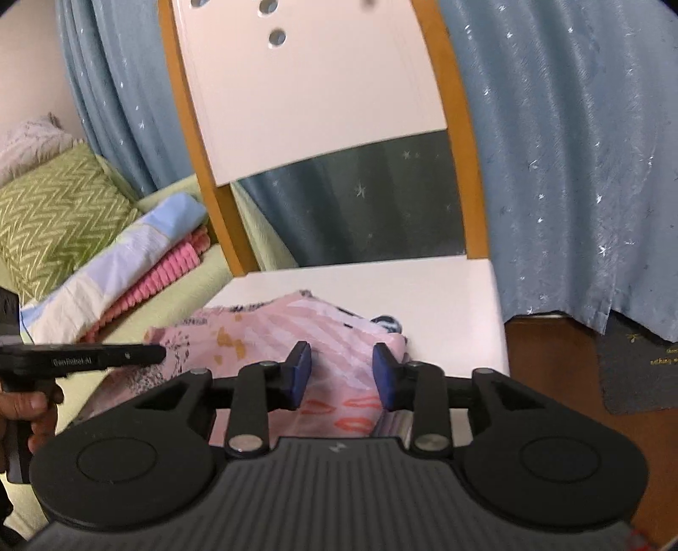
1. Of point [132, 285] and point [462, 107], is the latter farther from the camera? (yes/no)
no
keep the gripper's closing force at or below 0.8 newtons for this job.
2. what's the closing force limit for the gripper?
0.8 newtons
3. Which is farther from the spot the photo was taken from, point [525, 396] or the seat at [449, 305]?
seat at [449, 305]
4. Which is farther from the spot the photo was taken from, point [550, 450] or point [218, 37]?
point [218, 37]
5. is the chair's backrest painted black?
no, the backrest is white.
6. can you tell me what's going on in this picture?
a black gripper is facing a crumpled pink patterned cloth on a white chair with wooden uprights, with a sofa holding cushions to the left and blue curtains behind.
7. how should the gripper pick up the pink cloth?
pinch a raised fold of the fabric between the fingers and lift it slowly so it doesn't snag on the chair.
